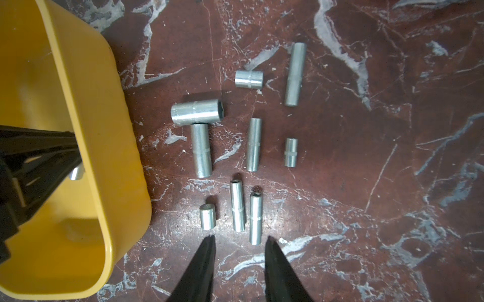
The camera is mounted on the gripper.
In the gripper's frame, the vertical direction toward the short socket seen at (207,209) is down.
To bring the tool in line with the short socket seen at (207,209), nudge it left.
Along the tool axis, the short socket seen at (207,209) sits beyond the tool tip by 65 millimeters.
